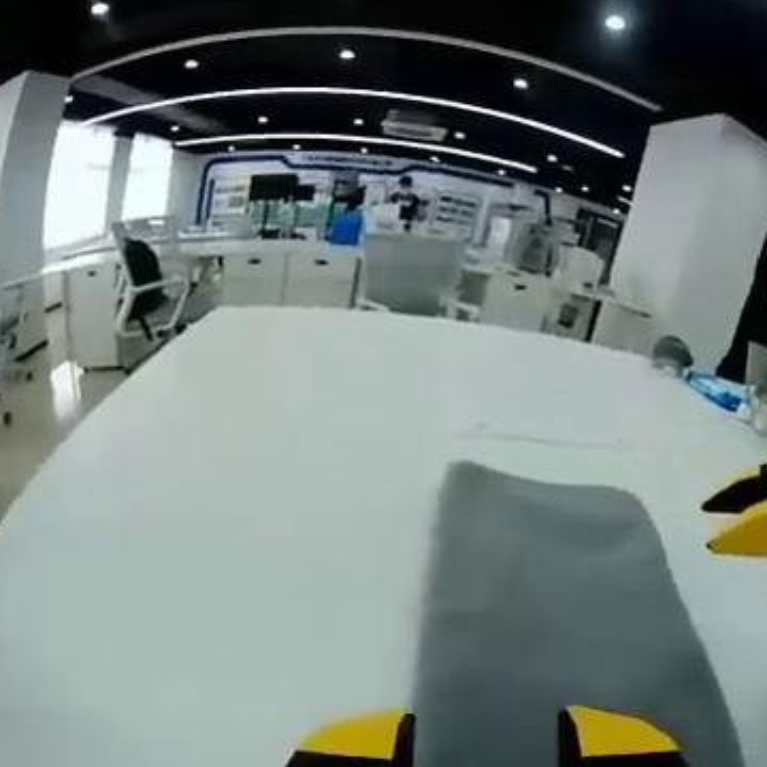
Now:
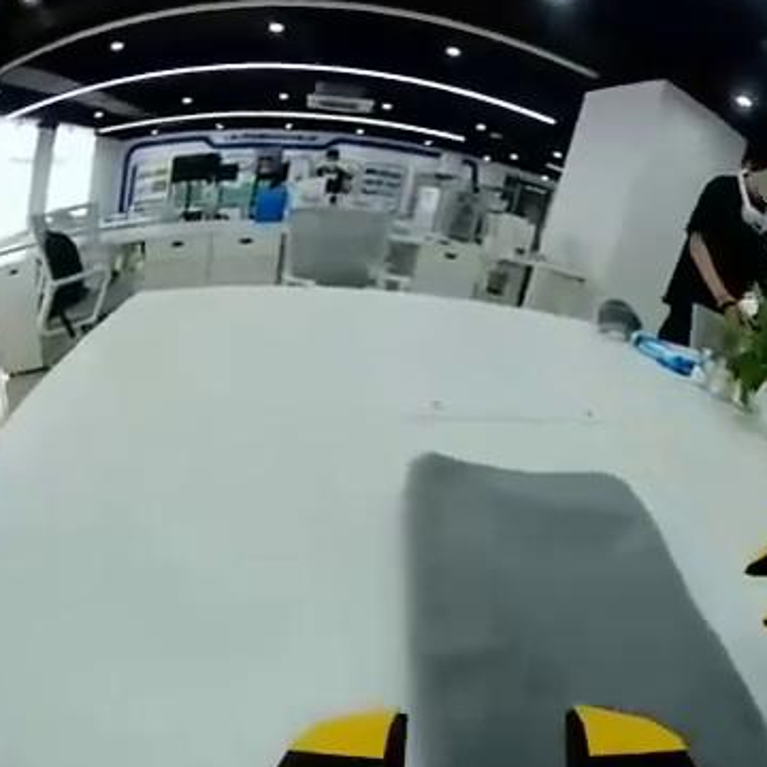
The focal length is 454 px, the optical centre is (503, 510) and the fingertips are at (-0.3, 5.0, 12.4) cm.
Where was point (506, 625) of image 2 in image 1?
[512, 624]
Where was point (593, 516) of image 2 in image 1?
[598, 523]
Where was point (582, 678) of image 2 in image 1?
[574, 678]
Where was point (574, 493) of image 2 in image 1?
[585, 502]
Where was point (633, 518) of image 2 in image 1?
[635, 526]
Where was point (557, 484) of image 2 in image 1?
[571, 494]
